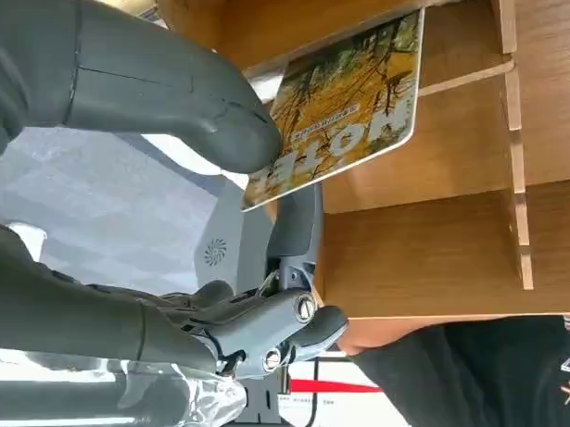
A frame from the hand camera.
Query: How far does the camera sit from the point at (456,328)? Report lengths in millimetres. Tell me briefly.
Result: Depth: 578 mm.
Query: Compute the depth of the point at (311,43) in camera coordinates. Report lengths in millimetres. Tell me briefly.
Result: The depth is 126 mm.
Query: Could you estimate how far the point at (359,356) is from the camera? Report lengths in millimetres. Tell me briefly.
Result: I'd estimate 606 mm.
